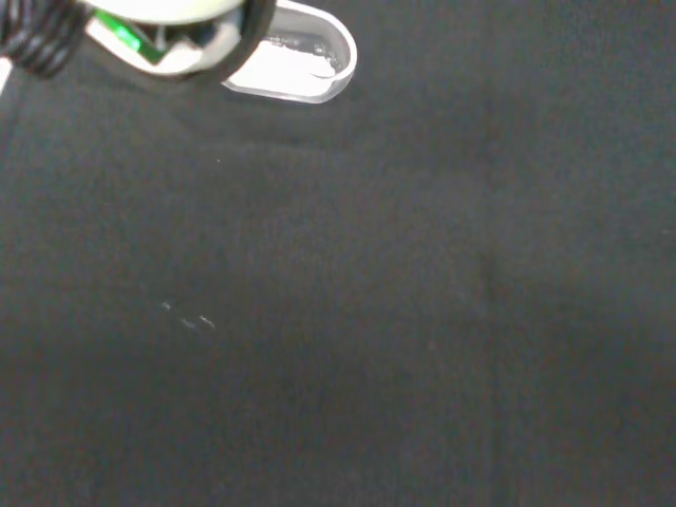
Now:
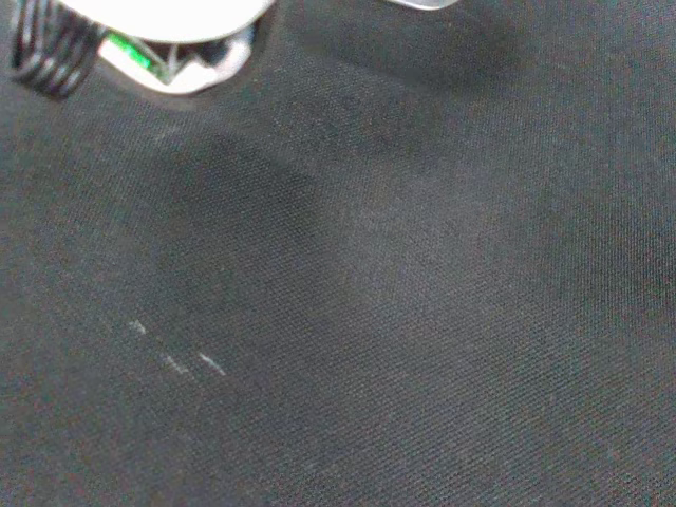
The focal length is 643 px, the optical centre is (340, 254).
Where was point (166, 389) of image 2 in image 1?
[184, 337]
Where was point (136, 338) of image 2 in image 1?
[165, 312]
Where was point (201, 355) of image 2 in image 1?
[200, 316]
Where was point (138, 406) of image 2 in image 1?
[170, 347]
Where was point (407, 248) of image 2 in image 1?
[315, 247]
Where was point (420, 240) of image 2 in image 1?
[323, 241]
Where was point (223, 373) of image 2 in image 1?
[214, 327]
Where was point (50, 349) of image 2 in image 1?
[120, 322]
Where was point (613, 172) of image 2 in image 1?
[442, 186]
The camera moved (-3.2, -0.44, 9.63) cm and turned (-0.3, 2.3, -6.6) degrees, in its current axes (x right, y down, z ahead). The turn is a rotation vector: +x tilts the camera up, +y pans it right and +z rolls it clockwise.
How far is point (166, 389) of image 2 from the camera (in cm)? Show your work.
Same point in image 1: (184, 337)
Lens distortion: small
With the camera's turn undone = (184, 337) rotated by (0.3, -2.3, 6.6) degrees = (148, 314)
Parallax in y = 314 - 389 = -75 px
Pixels from centre = 314 - 254 = 60 px
Depth = (focal length · move down - pixels from centre · move ahead) / parallax = (643 · (-0.44) - 60 · 9.63) / (-75) = (-282.92 - 577.8) / (-75) = -860.72 / (-75) = 11.5 cm
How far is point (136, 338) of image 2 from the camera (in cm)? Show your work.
Same point in image 1: (165, 312)
Lens distortion: small
With the camera's turn undone = (165, 312) rotated by (0.3, -2.3, 6.6) degrees = (132, 287)
Parallax in y = 287 - 338 = -51 px
Pixels from centre = 287 - 254 = 33 px
Depth = (focal length · move down - pixels from centre · move ahead) / parallax = (643 · (-0.44) - 33 · 9.63) / (-51) = (-282.92 - 317.79) / (-51) = -600.71 / (-51) = 11.8 cm
